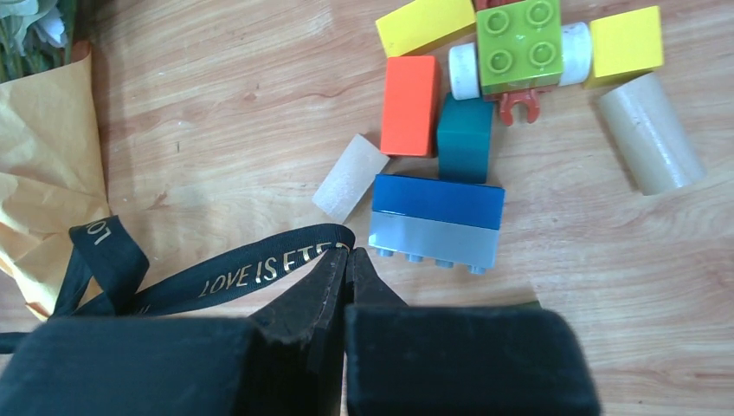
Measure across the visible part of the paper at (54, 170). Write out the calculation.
True span ≈ 15.9 cm
Endpoints: (54, 69), (54, 305)
Apparent span = 305 - 69 = 236 px
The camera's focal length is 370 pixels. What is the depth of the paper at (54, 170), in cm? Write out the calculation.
Depth = focal length × true span / apparent span = 370 × 15.9 / 236 = 24.9 cm
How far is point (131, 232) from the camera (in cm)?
29.5
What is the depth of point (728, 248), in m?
0.170
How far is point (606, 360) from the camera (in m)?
0.189
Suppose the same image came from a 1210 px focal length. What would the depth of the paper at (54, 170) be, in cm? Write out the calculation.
Depth = focal length × true span / apparent span = 1210 × 15.9 / 236 = 81.5 cm
